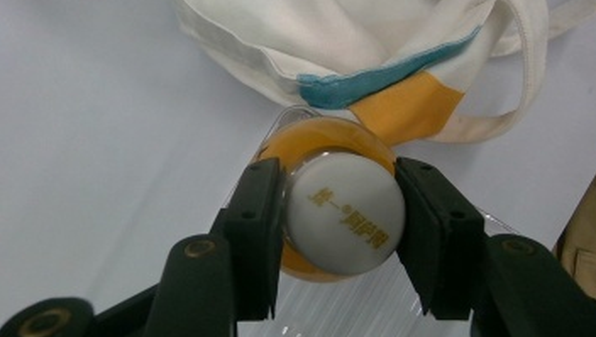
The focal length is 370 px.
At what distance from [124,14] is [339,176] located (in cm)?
23.1

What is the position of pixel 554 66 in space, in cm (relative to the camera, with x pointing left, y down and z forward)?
(-19.0, -7.5, 26.6)

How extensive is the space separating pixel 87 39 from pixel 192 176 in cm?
11.7

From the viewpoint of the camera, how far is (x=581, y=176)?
0.886 ft

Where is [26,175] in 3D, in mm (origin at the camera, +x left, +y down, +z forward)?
(183, 5, 248)

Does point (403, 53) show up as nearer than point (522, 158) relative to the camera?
Yes

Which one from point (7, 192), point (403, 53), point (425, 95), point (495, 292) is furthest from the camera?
point (7, 192)

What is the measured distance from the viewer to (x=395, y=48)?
0.834 feet

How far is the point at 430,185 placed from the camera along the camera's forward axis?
89mm

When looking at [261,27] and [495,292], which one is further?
[261,27]

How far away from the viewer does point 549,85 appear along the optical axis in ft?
0.88

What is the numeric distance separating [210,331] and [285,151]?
0.08m

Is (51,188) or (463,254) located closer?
(463,254)

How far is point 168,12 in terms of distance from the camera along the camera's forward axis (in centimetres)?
25.1

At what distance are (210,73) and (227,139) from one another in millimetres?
47

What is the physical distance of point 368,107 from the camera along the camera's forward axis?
0.18 metres

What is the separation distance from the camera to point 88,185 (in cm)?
25.0

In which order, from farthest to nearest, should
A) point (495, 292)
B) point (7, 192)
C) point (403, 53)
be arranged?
point (7, 192) → point (403, 53) → point (495, 292)

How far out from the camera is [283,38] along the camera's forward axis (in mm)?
198

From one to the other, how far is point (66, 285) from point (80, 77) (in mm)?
142

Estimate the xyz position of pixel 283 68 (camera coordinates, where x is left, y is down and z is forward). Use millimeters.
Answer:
(7, -47, 171)

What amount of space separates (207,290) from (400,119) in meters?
0.14

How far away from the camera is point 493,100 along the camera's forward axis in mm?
264
